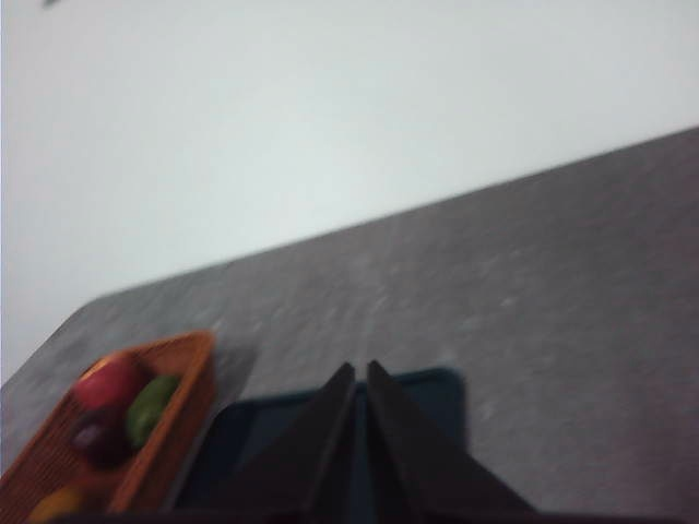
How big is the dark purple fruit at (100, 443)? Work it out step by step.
True size ≈ 5.9 cm
Edge pixels: (92, 411), (106, 467)
Apparent size = √((106 - 92)² + (467 - 411)²) = 58 px
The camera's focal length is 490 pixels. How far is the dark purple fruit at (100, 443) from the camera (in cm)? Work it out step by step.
Distance from the camera = focal length · true size / apparent size = 490 · 5.9 / 58 = 49.8 cm
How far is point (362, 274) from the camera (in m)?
0.66
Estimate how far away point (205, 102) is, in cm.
75.4
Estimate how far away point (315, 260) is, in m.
0.75
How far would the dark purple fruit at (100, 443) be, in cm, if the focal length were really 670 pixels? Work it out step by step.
Distance from the camera = focal length · true size / apparent size = 670 · 5.9 / 58 = 68.2 cm
